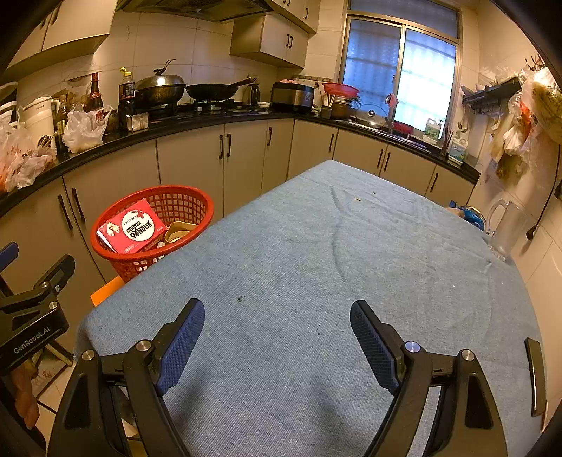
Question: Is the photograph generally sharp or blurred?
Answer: Generally sharp

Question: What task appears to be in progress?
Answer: The grippers appear to be positioned over the table, but no specific task is evident.

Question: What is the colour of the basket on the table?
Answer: Red-orange

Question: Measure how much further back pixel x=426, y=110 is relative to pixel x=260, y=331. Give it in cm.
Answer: 117.1 cm.

